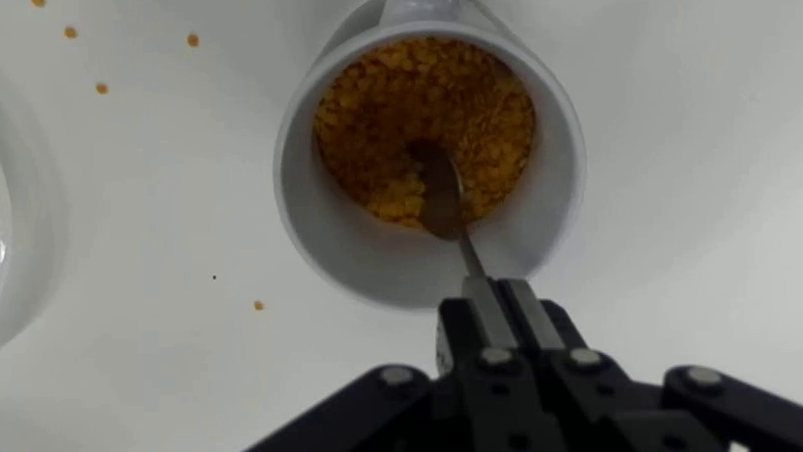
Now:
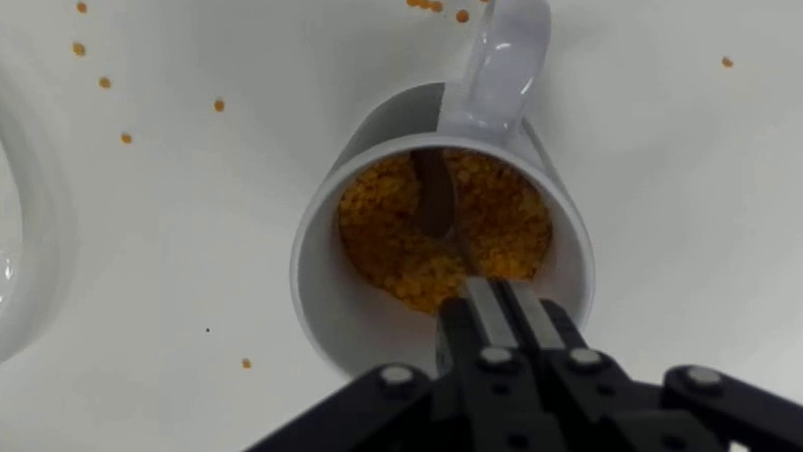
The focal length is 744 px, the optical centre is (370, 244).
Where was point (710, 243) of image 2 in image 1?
[707, 115]
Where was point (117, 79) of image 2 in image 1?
[81, 27]
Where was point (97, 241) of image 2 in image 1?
[86, 201]
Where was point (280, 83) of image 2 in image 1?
[250, 7]
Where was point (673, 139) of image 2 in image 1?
[659, 11]
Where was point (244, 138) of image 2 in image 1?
[221, 71]
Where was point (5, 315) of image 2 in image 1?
[5, 291]
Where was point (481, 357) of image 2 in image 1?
on the gripper
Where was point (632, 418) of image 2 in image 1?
on the gripper
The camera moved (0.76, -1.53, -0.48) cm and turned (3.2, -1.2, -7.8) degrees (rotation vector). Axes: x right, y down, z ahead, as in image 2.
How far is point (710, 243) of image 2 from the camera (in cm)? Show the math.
In image 1: (707, 115)
Lens distortion: small
With the camera's turn undone = (707, 115) rotated by (-3.2, 1.2, 7.8) degrees = (735, 204)
Parallax in y = 204 - 243 = -39 px
Pixels from centre = 204 - 244 = -40 px
Depth = (focal length · move down - pixels from centre · move ahead) / parallax = (744 · (-1.53) - (-40) · (-0.48)) / (-39) = (-1138.32 - 19.2) / (-39) = -1157.52 / (-39) = 29.7 cm
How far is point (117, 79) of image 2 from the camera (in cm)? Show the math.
In image 1: (81, 27)
Lens distortion: small
With the camera's turn undone = (81, 27) rotated by (-3.2, 1.2, 7.8) degrees = (132, 38)
Parallax in y = 38 - 79 = -41 px
Pixels from centre = 38 - 244 = -206 px
Depth = (focal length · move down - pixels from centre · move ahead) / parallax = (744 · (-1.53) - (-206) · (-0.48)) / (-41) = (-1138.32 - 98.88) / (-41) = -1237.2 / (-41) = 30.2 cm
